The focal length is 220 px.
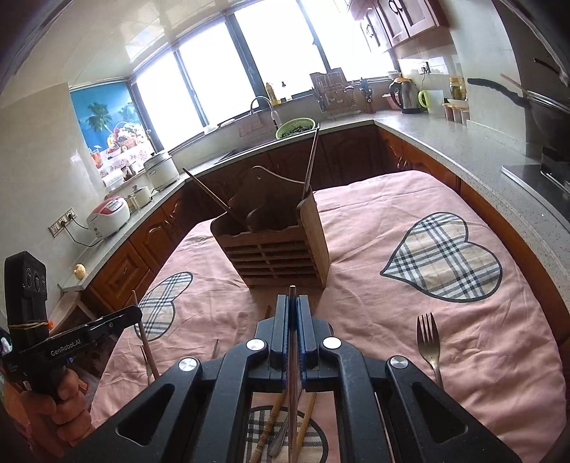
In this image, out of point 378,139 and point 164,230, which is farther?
point 164,230

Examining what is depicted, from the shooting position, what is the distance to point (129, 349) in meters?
0.314

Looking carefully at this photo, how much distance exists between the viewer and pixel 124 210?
1.040 meters

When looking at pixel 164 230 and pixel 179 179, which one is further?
pixel 179 179

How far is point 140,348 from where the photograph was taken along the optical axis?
0.310 meters

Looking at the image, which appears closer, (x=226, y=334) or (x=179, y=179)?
(x=226, y=334)

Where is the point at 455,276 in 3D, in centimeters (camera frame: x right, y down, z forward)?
(22.1, 4.3, 22.8)

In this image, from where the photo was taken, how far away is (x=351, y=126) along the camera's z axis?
109.1 cm

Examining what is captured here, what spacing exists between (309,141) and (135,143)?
5.727 ft

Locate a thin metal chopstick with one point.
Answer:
(293,291)

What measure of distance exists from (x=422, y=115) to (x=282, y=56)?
127.2 centimetres

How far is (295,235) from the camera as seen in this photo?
261 mm

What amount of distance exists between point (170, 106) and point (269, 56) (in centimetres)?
108.3

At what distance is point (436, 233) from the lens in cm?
29.9

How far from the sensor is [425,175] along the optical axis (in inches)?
17.83

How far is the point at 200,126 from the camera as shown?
1784mm

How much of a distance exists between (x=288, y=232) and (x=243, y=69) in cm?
195.2

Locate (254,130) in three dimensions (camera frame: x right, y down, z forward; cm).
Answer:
(-28.8, -93.9, 163.5)
